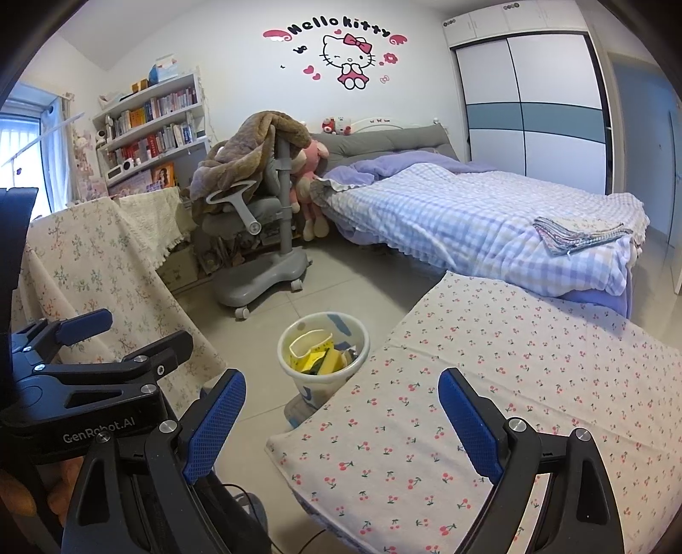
Q1. Compute the norm of the vector from point (319,287) to point (278,298). In m, please. Format: JSON
A1. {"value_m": 0.22}

Q2. Compute the norm of the vector from point (367,100) to point (199,231). In m, please. Format: JSON
A2. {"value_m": 1.81}

Q3. Compute the norm of the vector from point (304,103) to point (553,337). In m, please. Format: JSON
A3. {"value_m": 2.21}

Q4. How far into the scene is point (367,100), counting from the camera (m)? Format: JSON
A4. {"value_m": 1.85}

Q5. Give me the depth of point (199,231). In m, please. Format: JSON
A5. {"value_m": 1.75}

